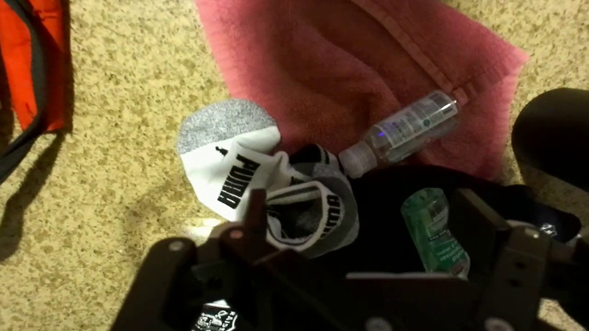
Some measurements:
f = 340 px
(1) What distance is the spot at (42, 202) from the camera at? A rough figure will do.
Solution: 29 centimeters
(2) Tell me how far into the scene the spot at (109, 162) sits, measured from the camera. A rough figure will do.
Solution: 28 centimeters
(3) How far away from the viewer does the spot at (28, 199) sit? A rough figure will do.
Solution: 29 centimeters
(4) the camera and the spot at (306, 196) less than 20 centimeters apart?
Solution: no
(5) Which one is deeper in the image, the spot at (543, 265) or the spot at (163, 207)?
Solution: the spot at (163, 207)
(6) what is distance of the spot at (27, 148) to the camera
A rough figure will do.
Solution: 24 centimeters
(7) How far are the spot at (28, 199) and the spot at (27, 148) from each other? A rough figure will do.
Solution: 7 centimeters
